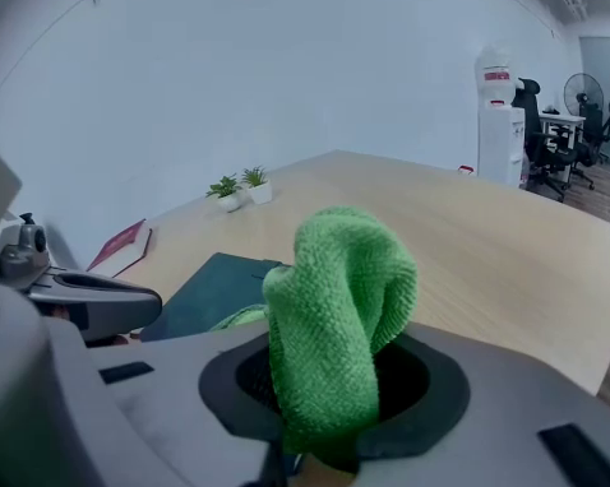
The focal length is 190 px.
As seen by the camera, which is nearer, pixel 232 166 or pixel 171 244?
pixel 171 244

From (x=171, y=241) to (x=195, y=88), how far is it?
2.420 ft

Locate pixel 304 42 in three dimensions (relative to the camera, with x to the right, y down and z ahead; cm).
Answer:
(-4.5, -93.9, 63.6)

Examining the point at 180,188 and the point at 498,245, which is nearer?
the point at 498,245

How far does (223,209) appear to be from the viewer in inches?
21.40

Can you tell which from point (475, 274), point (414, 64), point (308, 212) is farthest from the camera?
point (414, 64)

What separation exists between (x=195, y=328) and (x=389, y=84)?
125.2 centimetres

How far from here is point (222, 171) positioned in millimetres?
884

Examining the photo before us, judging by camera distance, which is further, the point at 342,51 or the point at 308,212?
the point at 342,51

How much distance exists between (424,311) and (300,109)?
976 mm

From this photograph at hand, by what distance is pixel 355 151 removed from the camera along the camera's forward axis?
94.3 centimetres

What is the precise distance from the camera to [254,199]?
0.46 metres

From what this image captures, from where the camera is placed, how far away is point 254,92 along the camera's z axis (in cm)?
73.3

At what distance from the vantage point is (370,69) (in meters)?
0.73

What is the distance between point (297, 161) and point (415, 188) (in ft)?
2.41

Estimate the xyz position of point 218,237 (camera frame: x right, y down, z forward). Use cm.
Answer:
(-17.0, -0.9, 37.6)

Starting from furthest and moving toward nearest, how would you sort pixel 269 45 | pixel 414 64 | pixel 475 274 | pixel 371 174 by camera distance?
pixel 414 64 → pixel 269 45 → pixel 371 174 → pixel 475 274

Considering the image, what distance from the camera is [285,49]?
0.65 metres

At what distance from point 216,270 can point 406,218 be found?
255mm

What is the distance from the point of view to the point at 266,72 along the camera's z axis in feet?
2.27

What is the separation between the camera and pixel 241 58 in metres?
0.64

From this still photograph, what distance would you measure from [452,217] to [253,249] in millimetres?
284

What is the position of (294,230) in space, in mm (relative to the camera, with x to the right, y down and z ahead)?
(-17, -21, 306)
